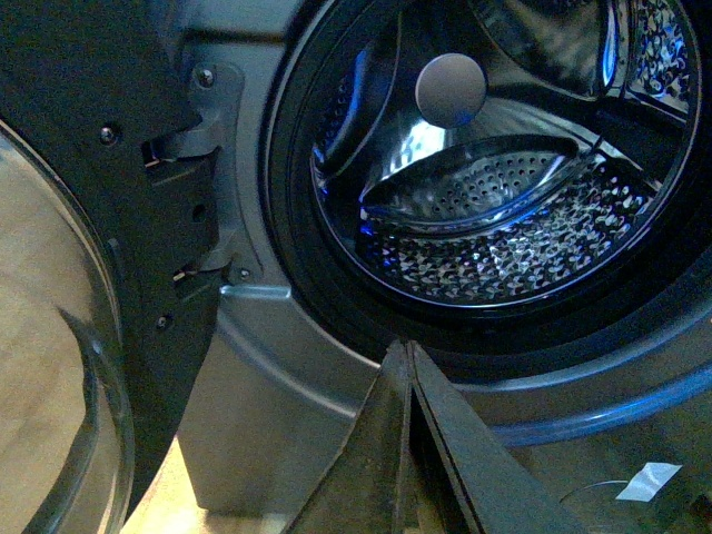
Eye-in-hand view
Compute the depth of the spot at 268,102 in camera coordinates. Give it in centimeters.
Depth: 28.0 cm.
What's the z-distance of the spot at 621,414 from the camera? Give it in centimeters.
Maybe 42.3 cm.
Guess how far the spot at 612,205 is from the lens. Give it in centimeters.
Its depth is about 65.0 cm.
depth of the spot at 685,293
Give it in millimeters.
It's about 364 mm away.
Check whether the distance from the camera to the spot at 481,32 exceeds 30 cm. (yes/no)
yes
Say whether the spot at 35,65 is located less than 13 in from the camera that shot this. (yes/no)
yes
